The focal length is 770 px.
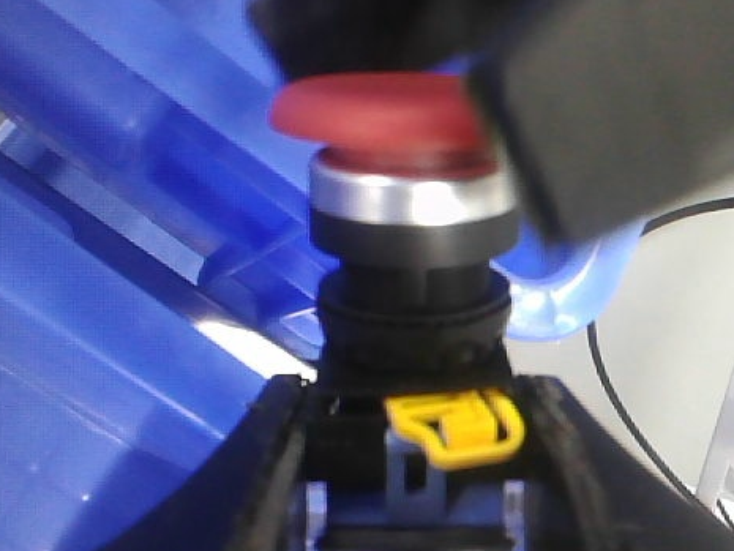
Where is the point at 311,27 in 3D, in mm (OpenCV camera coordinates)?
(-9, -40, 124)

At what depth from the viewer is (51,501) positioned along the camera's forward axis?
289 mm

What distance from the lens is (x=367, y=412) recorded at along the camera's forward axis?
0.109 metres

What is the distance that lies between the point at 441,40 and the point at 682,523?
0.085 meters

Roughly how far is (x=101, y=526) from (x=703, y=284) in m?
1.256

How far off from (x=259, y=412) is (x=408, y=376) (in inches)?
0.83

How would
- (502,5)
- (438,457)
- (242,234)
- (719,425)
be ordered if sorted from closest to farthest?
(438,457) → (502,5) → (242,234) → (719,425)

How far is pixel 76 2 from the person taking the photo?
6.39 inches

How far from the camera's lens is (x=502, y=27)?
0.069m

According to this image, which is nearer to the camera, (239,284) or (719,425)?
(239,284)

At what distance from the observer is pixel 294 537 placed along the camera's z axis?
0.100m

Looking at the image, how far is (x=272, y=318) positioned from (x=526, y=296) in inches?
5.47

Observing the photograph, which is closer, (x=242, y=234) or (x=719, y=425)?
(x=242, y=234)

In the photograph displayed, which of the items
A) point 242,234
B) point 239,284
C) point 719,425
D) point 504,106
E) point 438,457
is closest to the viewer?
point 504,106

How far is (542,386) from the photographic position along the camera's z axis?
0.370 ft

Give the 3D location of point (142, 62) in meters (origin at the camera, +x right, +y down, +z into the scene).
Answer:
(-0.047, -0.045, 0.167)

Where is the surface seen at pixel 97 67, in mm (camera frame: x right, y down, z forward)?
(-59, -46, 174)

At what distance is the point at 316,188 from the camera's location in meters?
0.106

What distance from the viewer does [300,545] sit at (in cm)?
10.5

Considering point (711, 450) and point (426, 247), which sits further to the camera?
point (711, 450)

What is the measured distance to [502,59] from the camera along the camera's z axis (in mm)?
68

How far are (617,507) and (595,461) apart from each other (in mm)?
11

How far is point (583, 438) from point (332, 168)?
1.88 inches
